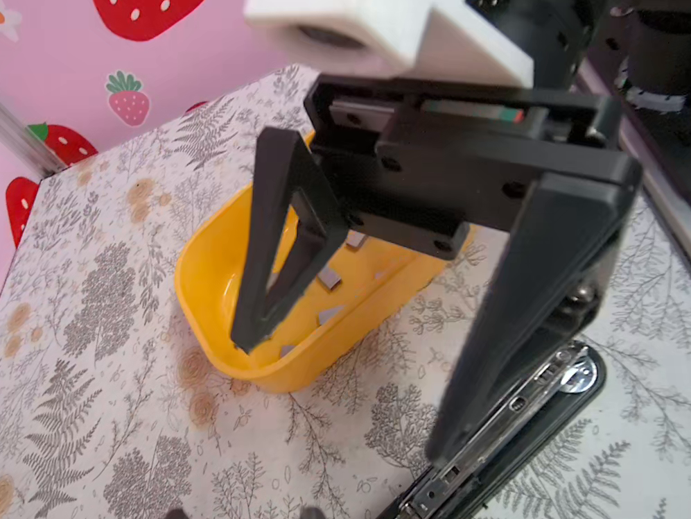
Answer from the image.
the yellow tray near (285, 366) depth (from camera) ... 12.6 in
closer: the point at (38, 30) or the point at (67, 445) ... the point at (67, 445)
which farther the point at (159, 211) vs the point at (627, 259) ... the point at (159, 211)
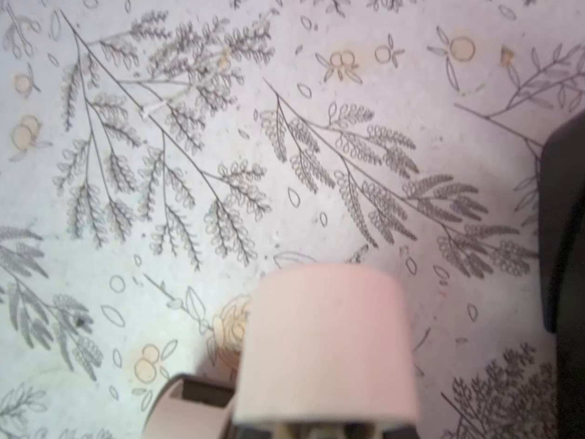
the point at (1, 331) depth (from camera) ... 5.5 in
closer: the point at (92, 166) or the point at (386, 76) ... the point at (386, 76)
which farther the point at (28, 107) vs the point at (390, 130) ... the point at (28, 107)
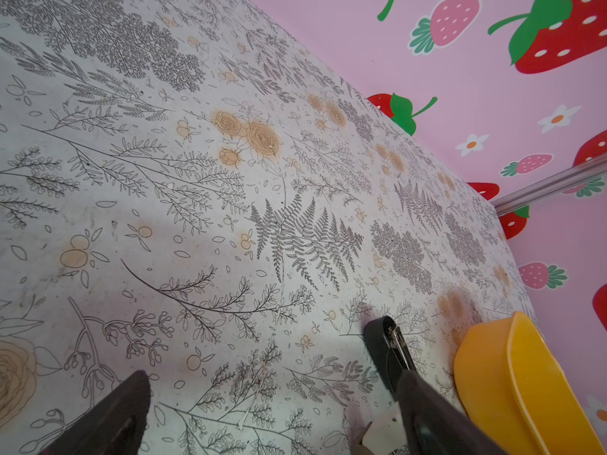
the yellow tray near (493, 373) depth (from camera) ... 11.7 in
closer: the point at (236, 403) or the point at (91, 31) ... the point at (236, 403)
which farther the point at (490, 284) vs the black stapler near (383, 347) ... the point at (490, 284)
